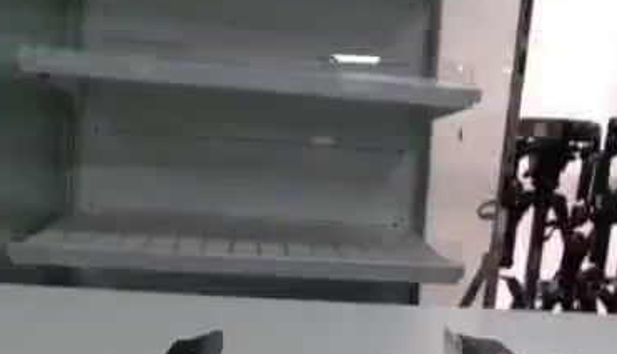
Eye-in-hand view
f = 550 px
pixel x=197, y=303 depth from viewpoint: 61 cm
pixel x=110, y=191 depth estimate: 138 cm
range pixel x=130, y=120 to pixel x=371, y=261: 70 cm
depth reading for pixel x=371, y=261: 112 cm
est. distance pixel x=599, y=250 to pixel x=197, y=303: 108 cm
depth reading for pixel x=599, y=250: 131 cm
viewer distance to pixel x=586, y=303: 131 cm
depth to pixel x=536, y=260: 126 cm
